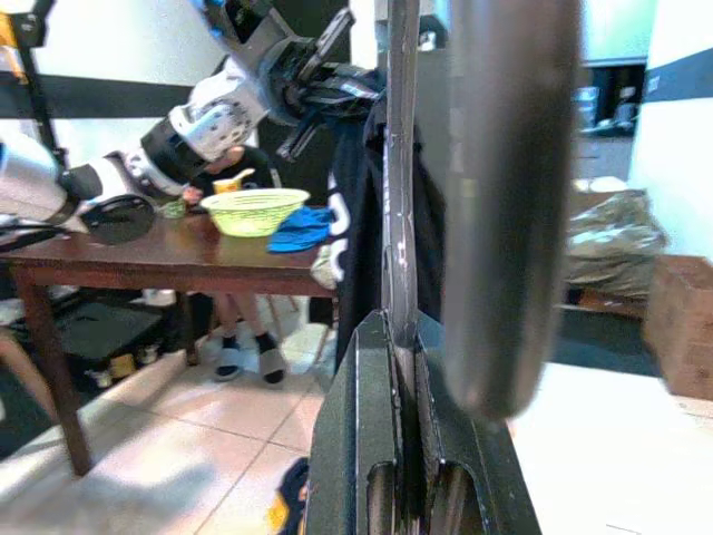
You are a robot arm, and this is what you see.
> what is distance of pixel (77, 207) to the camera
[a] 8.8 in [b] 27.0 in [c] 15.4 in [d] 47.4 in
[c]
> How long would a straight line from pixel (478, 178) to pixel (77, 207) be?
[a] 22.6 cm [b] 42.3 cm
[b]
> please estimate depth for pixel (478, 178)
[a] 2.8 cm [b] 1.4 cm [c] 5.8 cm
[c]
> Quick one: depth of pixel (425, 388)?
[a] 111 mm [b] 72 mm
[b]
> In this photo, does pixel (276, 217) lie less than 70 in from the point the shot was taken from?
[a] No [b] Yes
[b]
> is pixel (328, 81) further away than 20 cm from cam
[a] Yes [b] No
[a]
